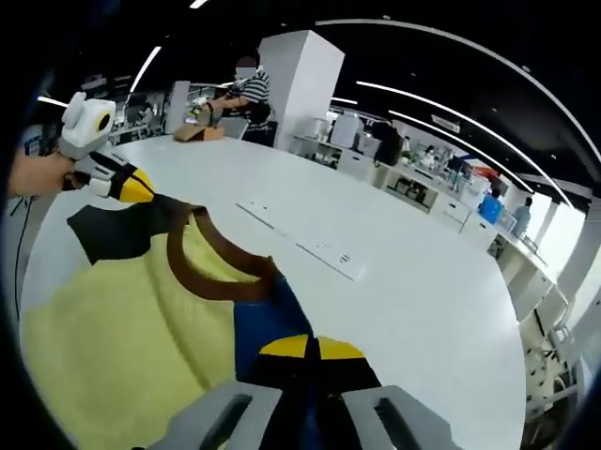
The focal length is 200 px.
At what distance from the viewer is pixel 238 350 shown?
14.0 cm

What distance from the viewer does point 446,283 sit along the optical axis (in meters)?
0.336

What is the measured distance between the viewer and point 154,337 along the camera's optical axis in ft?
0.408

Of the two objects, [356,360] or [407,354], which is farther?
[407,354]

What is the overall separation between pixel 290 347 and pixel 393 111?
253.21 inches

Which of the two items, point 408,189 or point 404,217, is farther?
point 408,189

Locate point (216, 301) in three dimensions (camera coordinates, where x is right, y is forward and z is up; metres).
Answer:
(-0.085, 0.164, -0.054)

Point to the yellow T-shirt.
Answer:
(122, 318)

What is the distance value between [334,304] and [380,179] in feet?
8.255

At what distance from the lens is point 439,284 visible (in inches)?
12.99

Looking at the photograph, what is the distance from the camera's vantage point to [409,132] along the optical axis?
4.486m

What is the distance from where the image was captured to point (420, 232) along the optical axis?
520mm

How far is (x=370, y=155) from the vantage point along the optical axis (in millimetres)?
1999

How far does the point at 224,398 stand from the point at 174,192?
0.486m

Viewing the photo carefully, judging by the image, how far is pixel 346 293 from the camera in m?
0.264

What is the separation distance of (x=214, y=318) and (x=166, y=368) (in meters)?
0.069

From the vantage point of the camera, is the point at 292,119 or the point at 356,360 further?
the point at 292,119

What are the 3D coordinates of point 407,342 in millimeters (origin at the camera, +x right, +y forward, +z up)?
(126, 210, -129)
